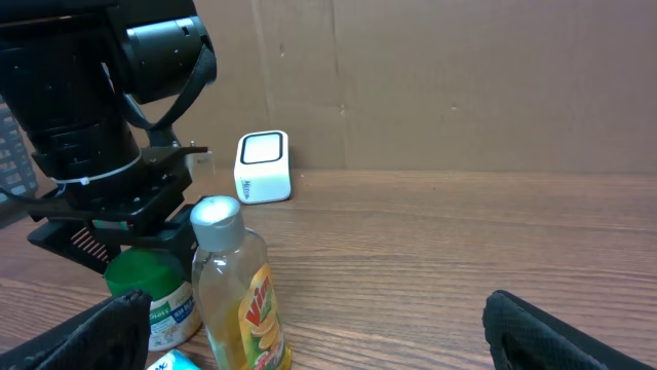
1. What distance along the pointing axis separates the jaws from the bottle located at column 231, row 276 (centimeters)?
Roughly 9.6 cm.
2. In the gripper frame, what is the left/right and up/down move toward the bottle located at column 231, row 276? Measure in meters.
You'd move 0.060 m left and 0.071 m down.
